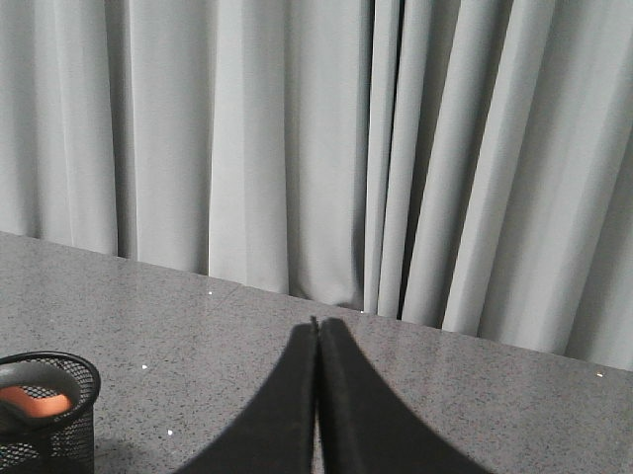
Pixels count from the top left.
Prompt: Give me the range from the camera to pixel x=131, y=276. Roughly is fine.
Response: Roughly 28 inches from the viewpoint.

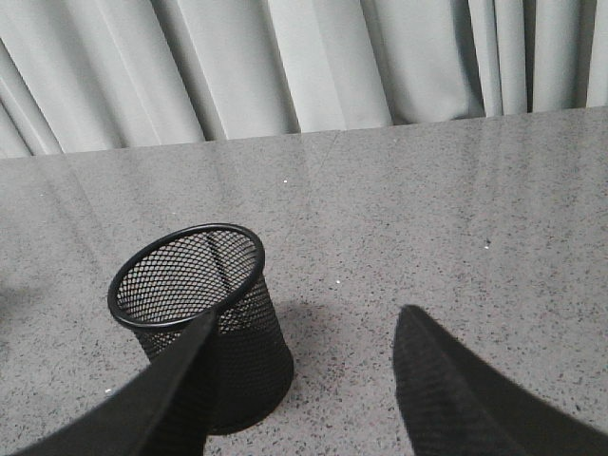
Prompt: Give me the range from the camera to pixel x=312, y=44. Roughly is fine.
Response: Roughly 23 inches from the viewpoint.

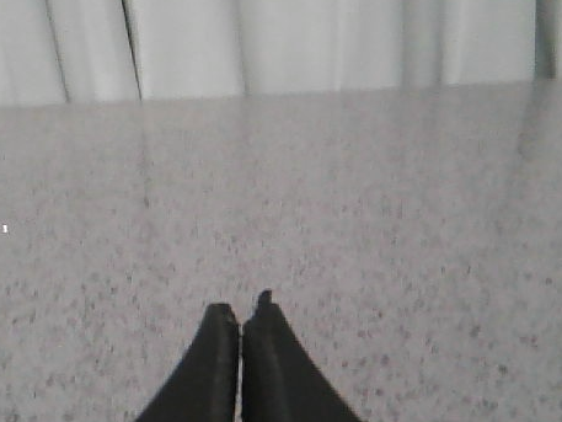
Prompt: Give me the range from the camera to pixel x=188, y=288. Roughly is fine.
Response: Roughly 11 inches from the viewpoint.

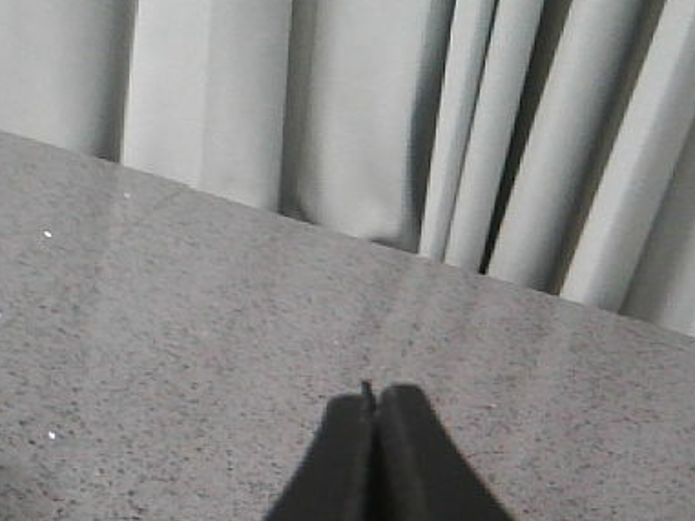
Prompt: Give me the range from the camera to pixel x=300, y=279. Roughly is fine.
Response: Roughly 24 inches from the viewpoint.

